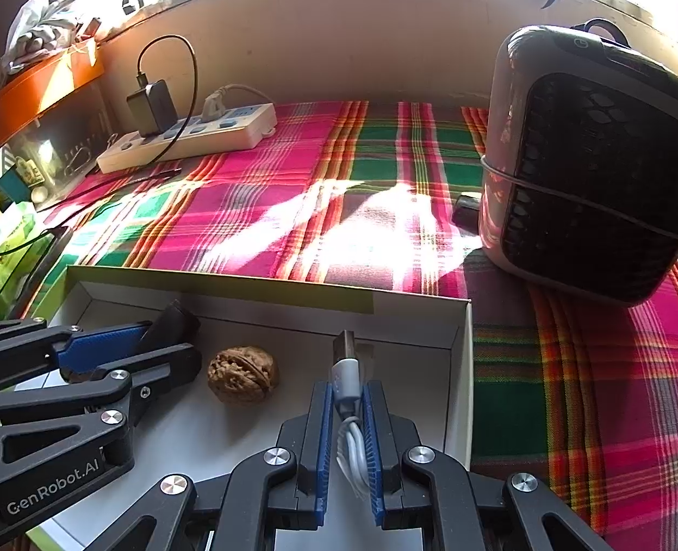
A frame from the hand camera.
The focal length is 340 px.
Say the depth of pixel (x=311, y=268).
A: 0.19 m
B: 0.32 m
A
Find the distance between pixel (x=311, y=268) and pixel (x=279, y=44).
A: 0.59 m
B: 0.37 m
B
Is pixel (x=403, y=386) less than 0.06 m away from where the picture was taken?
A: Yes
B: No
B
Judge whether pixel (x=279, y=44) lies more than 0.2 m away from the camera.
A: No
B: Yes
B
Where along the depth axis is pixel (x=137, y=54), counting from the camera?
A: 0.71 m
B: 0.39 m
B
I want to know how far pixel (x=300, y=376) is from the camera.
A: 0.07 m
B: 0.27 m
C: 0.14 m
C
